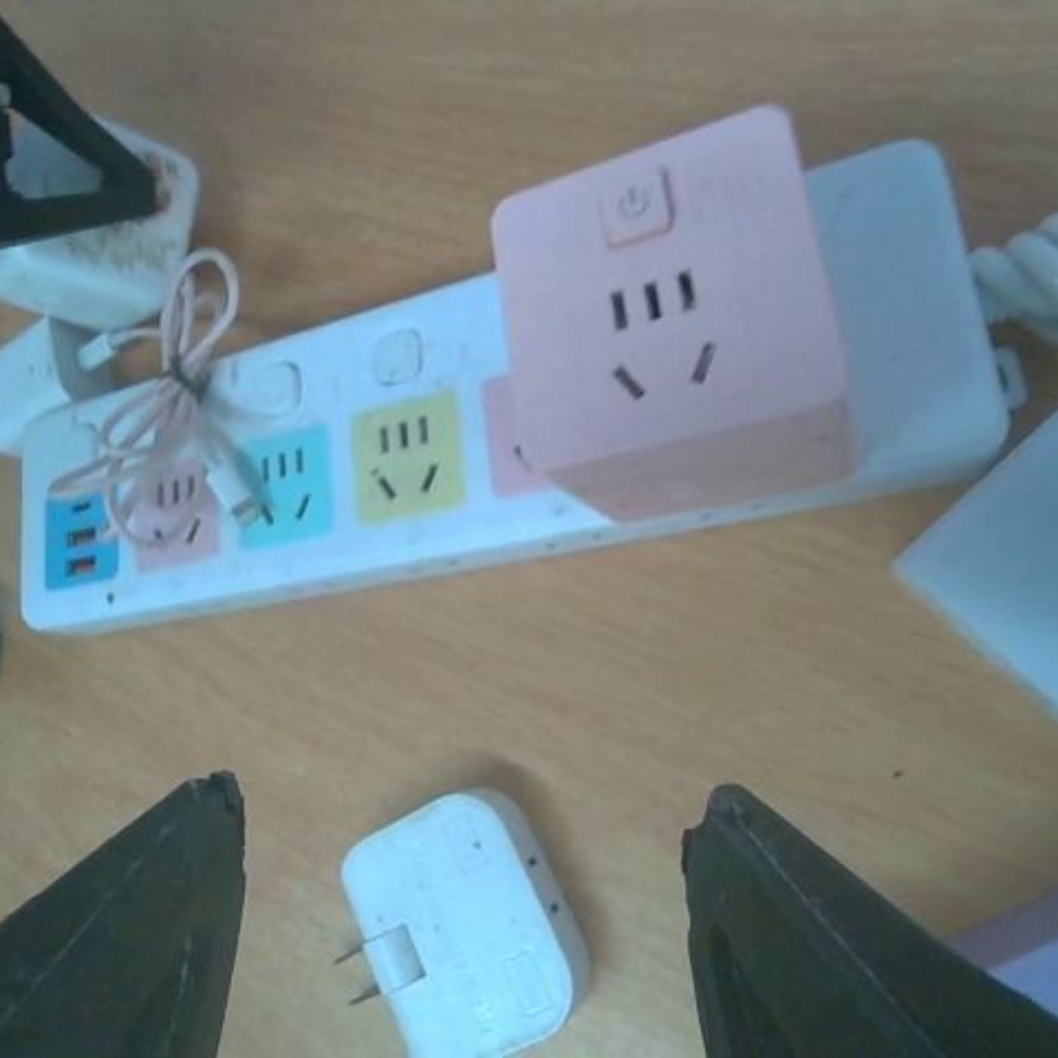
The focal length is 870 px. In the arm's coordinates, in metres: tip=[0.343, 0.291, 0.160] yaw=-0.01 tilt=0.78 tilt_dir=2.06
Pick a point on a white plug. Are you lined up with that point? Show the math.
White plug: at (34, 375)
Where the gripper would land if it went straight down: (708, 762)
Gap right in the picture ~ -0.232 m
Gap up in the picture ~ 0.135 m
Picture right, in the arm's axes = (cos(yaw), sin(yaw)) = (cos(-0.01), sin(-0.01)) = (1.000, -0.010)
Picture up, in the arm's axes = (-sin(yaw), cos(yaw)) = (0.010, 1.000)
Move = gap right * picture right + gap up * picture up = -0.232 * (1.000, -0.010) + 0.135 * (0.010, 1.000) = (-0.231, 0.137) m
Goal = tip + move = (0.343, 0.291) + (-0.231, 0.137) = (0.112, 0.428) m
Length of the move = sqrt((-0.231)**2 + 0.137**2) = 0.269 m
Lined up (within 0.02 m)? 0.269 >= 0.02, so no
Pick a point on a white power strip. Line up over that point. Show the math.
White power strip: at (386, 463)
Where the gripper would land if it went straight down: (708, 762)
Gap right in the picture ~ -0.079 m
Gap up in the picture ~ 0.081 m
Picture right, in the arm's axes = (cos(yaw), sin(yaw)) = (cos(-0.01), sin(-0.01)) = (1.000, -0.010)
Picture up, in the arm's axes = (-sin(yaw), cos(yaw)) = (0.010, 1.000)
Move = gap right * picture right + gap up * picture up = -0.079 * (1.000, -0.010) + 0.081 * (0.010, 1.000) = (-0.078, 0.082) m
Goal = tip + move = (0.343, 0.291) + (-0.078, 0.082) = (0.265, 0.373) m
Length of the move = sqrt((-0.078)**2 + 0.082**2) = 0.113 m
Lined up before the move (within 0.02 m)? 0.113 >= 0.02, so no
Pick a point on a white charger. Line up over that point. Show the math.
White charger: at (474, 946)
Where the gripper would land if it went straight down: (708, 762)
Gap right in the picture ~ -0.061 m
Gap up in the picture ~ -0.048 m
Picture right, in the arm's axes = (cos(yaw), sin(yaw)) = (cos(-0.01), sin(-0.01)) = (1.000, -0.010)
Picture up, in the arm's axes = (-sin(yaw), cos(yaw)) = (0.010, 1.000)
Move = gap right * picture right + gap up * picture up = -0.061 * (1.000, -0.010) + (-0.048) * (0.010, 1.000) = (-0.061, -0.047) m
Goal = tip + move = (0.343, 0.291) + (-0.061, -0.047) = (0.282, 0.244) m
Length of the move = sqrt((-0.061)**2 + (-0.047)**2) = 0.077 m
Lined up before the move (within 0.02 m)? 0.077 >= 0.02, so no
